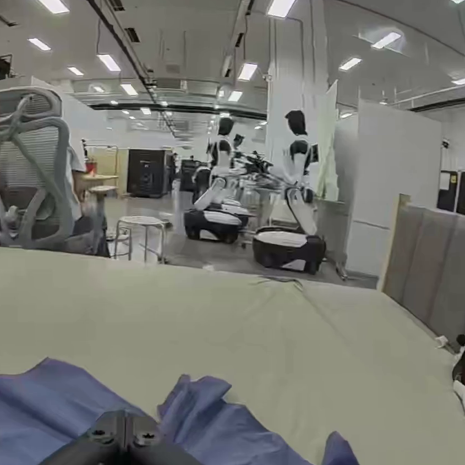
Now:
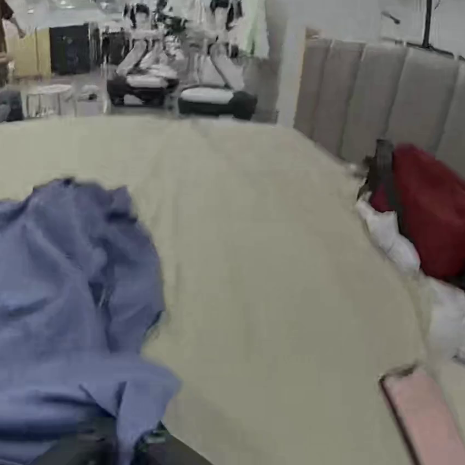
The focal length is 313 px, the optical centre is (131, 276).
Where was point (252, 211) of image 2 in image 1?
[380, 400]
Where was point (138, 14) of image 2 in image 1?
[220, 151]
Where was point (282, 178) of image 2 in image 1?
[392, 359]
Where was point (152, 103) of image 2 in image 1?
[225, 240]
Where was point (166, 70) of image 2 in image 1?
[239, 206]
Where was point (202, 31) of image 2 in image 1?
[282, 175]
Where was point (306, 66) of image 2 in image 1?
[399, 232]
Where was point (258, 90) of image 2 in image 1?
[326, 231]
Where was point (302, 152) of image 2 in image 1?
[399, 324]
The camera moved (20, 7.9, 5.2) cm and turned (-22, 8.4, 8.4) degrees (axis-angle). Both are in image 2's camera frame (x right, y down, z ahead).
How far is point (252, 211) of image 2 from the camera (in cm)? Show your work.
In image 1: (380, 400)
Lens distortion: too large to triangulate
Estimated depth ≈ 46.6 cm
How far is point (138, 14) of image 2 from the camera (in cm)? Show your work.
In image 1: (220, 151)
Lens distortion: too large to triangulate
Estimated depth ≈ 259.9 cm
